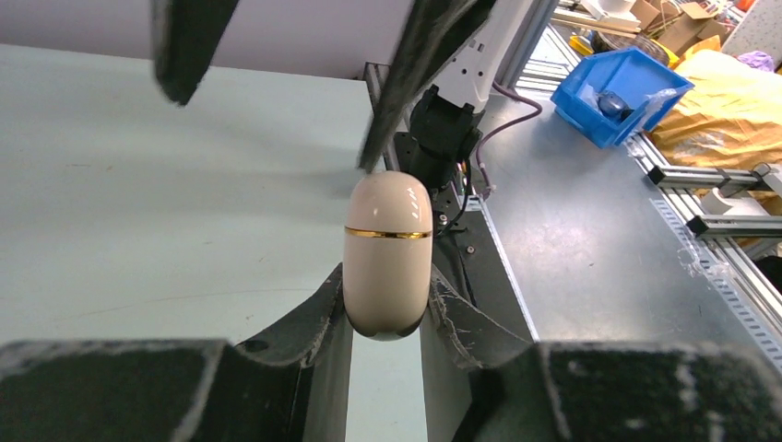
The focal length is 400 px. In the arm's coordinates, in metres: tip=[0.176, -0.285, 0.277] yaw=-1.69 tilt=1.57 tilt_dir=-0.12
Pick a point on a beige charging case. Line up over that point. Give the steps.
Beige charging case: at (387, 249)
Spot straight below the gripper: (330, 436)
Error right in the picture ~ -0.010 m (measured in the arm's xy plane; from this camera angle, the point appears right of the landing spot)
Error up in the picture ~ -0.027 m (measured in the arm's xy plane; from this camera angle, the point appears above the landing spot)
Picture right, in the arm's axes = (cos(yaw), sin(yaw)) = (cos(-1.69), sin(-1.69)) = (-0.119, -0.993)
Picture up, in the arm's axes = (-sin(yaw), cos(yaw)) = (0.993, -0.119)
Move = error right * picture right + error up * picture up = -0.010 * (-0.119, -0.993) + (-0.027) * (0.993, -0.119) = (-0.026, 0.013) m
Target = tip + move = (0.176, -0.285) + (-0.026, 0.013) = (0.150, -0.272) m
Distance to move = sqrt((-0.026)**2 + 0.013**2) = 0.029 m
Lined up to begin with (within 0.02 m)? 0.029 >= 0.02, so no
